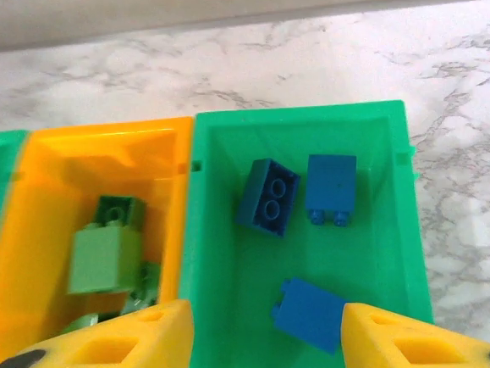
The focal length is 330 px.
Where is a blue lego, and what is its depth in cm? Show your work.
Location: (310, 312)
Opposite edges: (300, 338), (322, 290)
Size in the image = √((322 - 300)² + (338 - 290)²) = 53 px
Physical size ≈ 3.0 cm
Distance from the camera = focal length · physical size / size in the image = 330 · 3.0 / 53 = 18.7 cm
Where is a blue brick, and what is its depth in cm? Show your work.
Location: (330, 196)
Opposite edges: (306, 190), (355, 190)
Size in the image = 355 - 306 = 49 px
Physical size ≈ 3.1 cm
Distance from the camera = focal length · physical size / size in the image = 330 · 3.1 / 49 = 20.9 cm
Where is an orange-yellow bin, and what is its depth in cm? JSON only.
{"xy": [73, 165], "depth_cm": 23.7}
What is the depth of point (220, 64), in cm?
31.0
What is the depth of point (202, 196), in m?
0.182
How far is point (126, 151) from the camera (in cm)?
22.9
